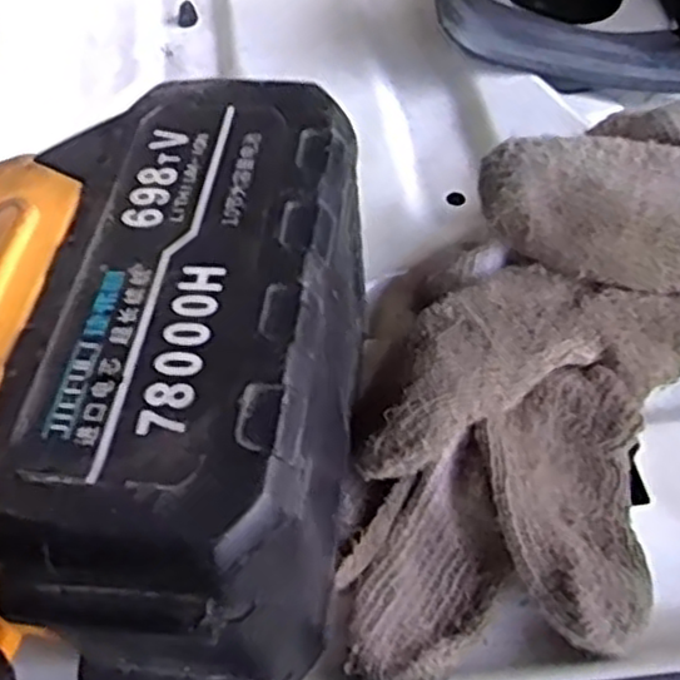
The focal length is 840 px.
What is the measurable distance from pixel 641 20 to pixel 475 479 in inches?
8.85

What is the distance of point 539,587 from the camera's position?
0.179 metres

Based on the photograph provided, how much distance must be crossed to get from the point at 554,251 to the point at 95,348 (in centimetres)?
12.7

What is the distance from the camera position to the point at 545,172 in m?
0.208

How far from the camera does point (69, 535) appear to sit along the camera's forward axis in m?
0.119

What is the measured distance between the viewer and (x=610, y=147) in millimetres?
208

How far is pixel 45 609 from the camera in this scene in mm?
127

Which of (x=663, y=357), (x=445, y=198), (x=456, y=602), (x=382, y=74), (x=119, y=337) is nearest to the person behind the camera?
(x=119, y=337)

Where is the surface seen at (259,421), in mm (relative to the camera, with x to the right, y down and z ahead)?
(-12, 12, 128)

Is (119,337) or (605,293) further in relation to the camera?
(605,293)

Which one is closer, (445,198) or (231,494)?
(231,494)

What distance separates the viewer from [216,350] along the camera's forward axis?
0.137 meters

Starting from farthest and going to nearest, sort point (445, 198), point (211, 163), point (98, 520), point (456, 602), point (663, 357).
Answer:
point (445, 198), point (663, 357), point (456, 602), point (211, 163), point (98, 520)

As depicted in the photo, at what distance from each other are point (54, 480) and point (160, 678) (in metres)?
0.055

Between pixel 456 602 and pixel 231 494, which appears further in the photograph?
pixel 456 602

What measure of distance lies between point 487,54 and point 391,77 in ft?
0.111

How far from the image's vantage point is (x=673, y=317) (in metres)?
0.216

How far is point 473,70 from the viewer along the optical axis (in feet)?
0.952

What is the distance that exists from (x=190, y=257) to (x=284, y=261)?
0.017 meters

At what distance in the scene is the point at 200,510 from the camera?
120 millimetres

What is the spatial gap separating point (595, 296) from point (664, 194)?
0.098 feet

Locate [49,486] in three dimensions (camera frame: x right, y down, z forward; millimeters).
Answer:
(-42, 21, 122)

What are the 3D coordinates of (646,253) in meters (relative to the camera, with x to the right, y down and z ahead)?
(0.078, -0.022, 0.217)
